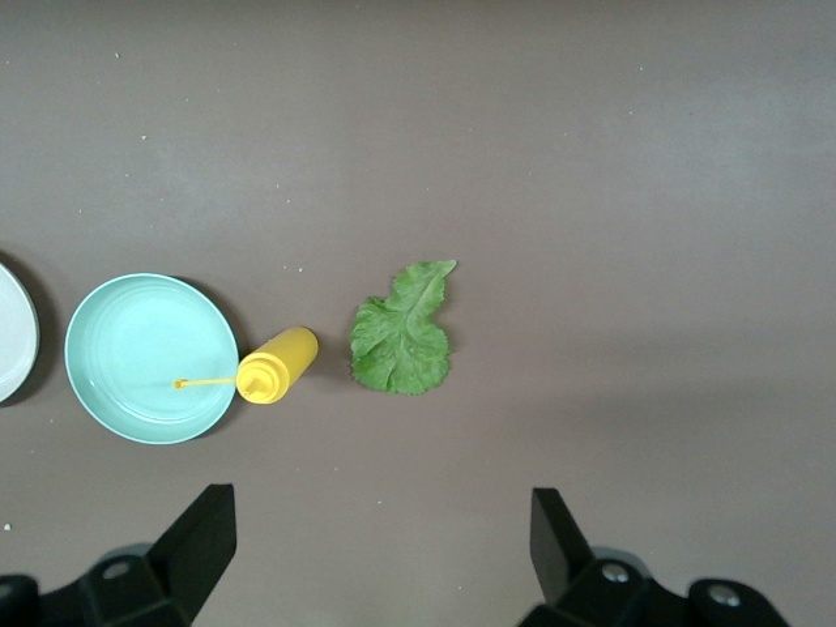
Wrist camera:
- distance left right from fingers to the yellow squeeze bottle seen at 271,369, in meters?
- Left: 0.118 m
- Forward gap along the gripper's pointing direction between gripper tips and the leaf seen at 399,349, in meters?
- 0.414 m
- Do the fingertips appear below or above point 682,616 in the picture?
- Above
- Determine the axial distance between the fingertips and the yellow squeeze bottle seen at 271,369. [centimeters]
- 27.7 cm
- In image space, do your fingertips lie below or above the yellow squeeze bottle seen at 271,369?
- Below
